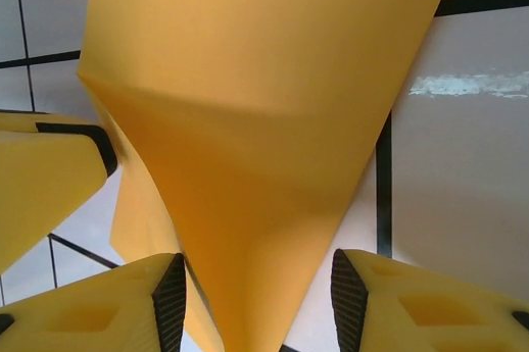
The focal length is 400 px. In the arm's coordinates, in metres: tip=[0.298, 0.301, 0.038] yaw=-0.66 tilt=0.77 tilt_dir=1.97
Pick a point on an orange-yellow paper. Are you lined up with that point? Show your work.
Orange-yellow paper: pixel (262, 4)
Going straight down, the gripper lands at: (318, 237)
Error right in the picture ≈ -0.012 m
Error up in the picture ≈ 0.064 m
Picture right, in the arm's axes = (cos(yaw), sin(yaw)) = (cos(-0.66), sin(-0.66)) = (0.790, -0.613)
Picture up, in the arm's axes = (-sin(yaw), cos(yaw)) = (0.613, 0.790)
Move = error right · picture right + error up · picture up = -0.012 · (0.790, -0.613) + 0.064 · (0.613, 0.790) = (0.030, 0.058) m
Goal = tip + move = (0.298, 0.301) + (0.030, 0.058) = (0.328, 0.359) m
Length of the move = √(0.030² + 0.058²) = 0.065 m
Lined up (within 0.02 m)? 0.065 ≥ 0.02, so no
